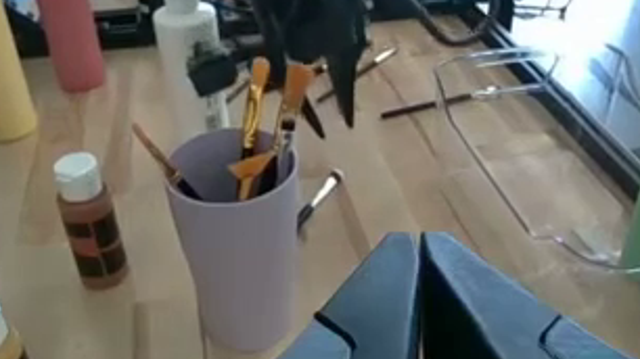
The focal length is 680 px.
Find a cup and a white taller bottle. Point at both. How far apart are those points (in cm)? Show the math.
Cup: at (237, 232), depth ≈ 37.8 cm
White taller bottle: at (187, 17), depth ≈ 53.1 cm
Difference across the image ≈ 16.6 cm
Depth difference = 53.1 − 37.8 = 15.3 cm
Total distance = √(difference across the image² + depth difference²) = √(16.6² + 15.3²) = 22.6 cm
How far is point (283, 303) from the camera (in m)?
0.433
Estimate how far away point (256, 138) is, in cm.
41.1
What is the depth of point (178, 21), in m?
0.526
